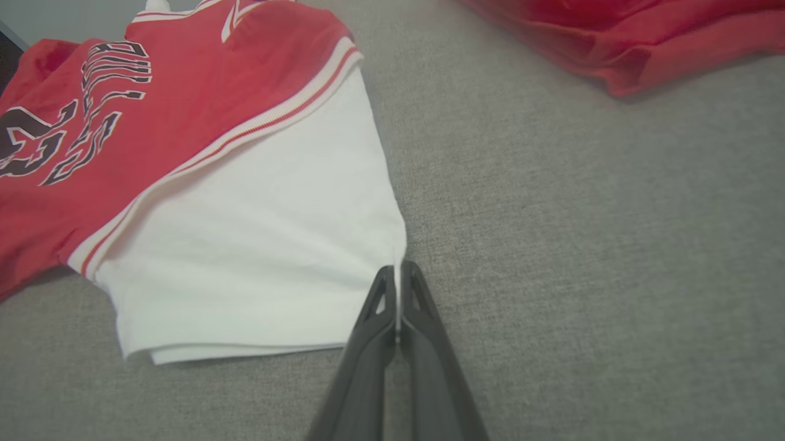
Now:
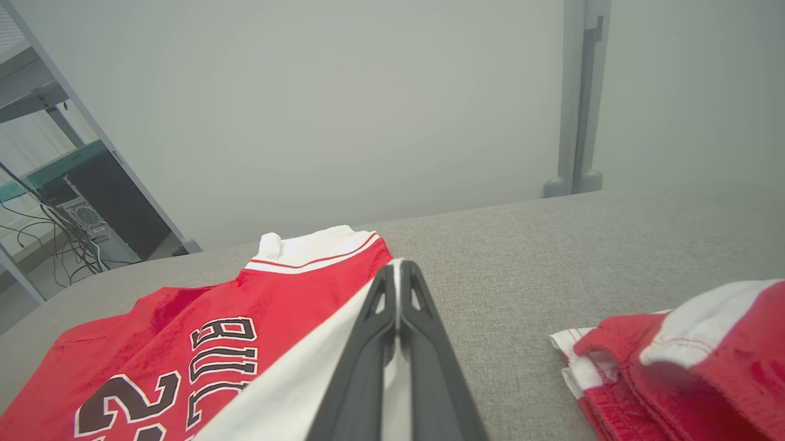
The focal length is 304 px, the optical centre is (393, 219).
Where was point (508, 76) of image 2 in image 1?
out of view
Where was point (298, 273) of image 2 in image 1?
[189, 16]
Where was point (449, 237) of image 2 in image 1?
out of view
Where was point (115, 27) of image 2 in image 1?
out of view
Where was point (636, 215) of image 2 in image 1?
out of view
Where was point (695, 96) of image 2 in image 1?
out of view
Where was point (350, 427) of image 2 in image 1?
on the gripper
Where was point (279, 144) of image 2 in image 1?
out of view
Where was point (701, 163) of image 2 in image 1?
out of view
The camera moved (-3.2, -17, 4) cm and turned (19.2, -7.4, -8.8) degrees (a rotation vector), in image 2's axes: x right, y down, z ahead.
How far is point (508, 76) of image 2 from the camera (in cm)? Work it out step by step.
In image 1: out of view, so can't triangulate
Depth ~ 50.1 cm
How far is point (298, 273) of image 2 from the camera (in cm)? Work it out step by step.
In image 1: (189, 16)
Lens distortion: too large to triangulate
Depth ~ 31.7 cm
